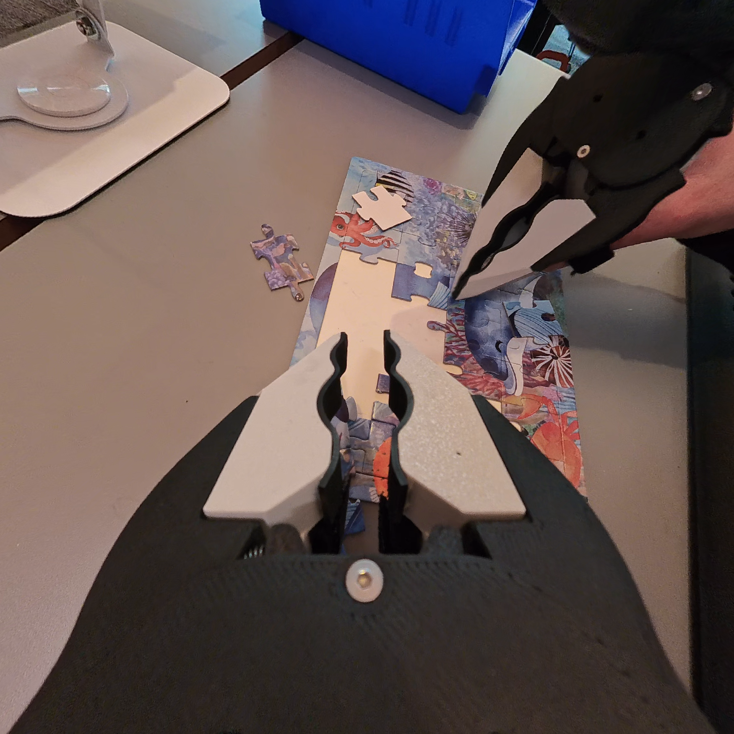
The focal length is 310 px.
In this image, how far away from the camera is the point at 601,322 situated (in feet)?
0.904

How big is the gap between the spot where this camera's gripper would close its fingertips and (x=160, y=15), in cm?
46.0

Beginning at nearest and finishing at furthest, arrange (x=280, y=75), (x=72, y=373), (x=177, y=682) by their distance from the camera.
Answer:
(x=177, y=682) < (x=72, y=373) < (x=280, y=75)

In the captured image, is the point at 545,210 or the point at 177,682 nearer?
the point at 177,682

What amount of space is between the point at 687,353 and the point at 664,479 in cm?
13.1

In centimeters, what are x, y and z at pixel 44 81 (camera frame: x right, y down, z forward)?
(-26.1, -23.1, 24.9)

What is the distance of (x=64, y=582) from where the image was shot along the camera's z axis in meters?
0.147

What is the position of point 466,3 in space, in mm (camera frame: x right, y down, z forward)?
(91, -332, 282)

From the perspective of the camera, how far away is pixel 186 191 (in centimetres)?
24.8

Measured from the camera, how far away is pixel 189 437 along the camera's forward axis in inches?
7.09

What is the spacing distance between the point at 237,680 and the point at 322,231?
270mm

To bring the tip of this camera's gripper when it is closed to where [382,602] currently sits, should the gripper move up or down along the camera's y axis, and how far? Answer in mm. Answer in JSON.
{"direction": "down", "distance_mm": 51}

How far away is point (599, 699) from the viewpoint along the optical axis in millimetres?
38

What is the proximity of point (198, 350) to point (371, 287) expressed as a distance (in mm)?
132

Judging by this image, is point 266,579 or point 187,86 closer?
point 266,579

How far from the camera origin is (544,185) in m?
0.183

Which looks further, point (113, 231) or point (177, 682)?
point (113, 231)

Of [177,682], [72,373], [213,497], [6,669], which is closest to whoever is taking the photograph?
[177,682]

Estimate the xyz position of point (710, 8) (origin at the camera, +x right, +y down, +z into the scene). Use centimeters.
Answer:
(10.4, -10.9, 9.3)

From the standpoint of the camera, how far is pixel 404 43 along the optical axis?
326mm

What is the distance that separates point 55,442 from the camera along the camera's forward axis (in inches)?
6.59

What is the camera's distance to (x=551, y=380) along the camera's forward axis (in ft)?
0.793

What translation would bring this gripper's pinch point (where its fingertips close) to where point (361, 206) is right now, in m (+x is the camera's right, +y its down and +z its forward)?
(-0.005, -0.128, 0.123)

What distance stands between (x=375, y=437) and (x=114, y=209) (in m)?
0.255

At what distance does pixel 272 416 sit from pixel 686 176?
0.242 meters

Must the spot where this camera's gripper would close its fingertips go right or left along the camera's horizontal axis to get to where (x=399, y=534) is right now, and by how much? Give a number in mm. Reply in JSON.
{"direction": "right", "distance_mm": 19}

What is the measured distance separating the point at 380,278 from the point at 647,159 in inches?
6.40
